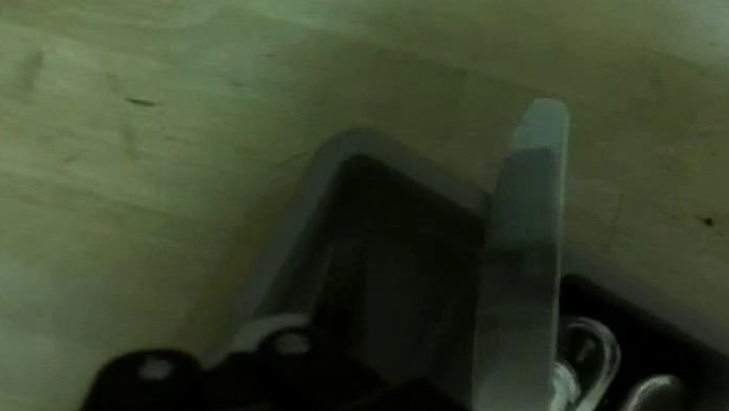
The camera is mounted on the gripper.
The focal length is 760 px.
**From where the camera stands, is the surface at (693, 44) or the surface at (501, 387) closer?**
the surface at (501, 387)

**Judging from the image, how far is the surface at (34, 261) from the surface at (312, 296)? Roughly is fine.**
9 cm

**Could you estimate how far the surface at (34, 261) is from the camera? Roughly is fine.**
25 cm

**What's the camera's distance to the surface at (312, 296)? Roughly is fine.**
25 cm

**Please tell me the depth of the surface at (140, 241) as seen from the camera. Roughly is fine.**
25 cm

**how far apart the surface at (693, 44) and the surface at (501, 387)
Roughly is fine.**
14 cm

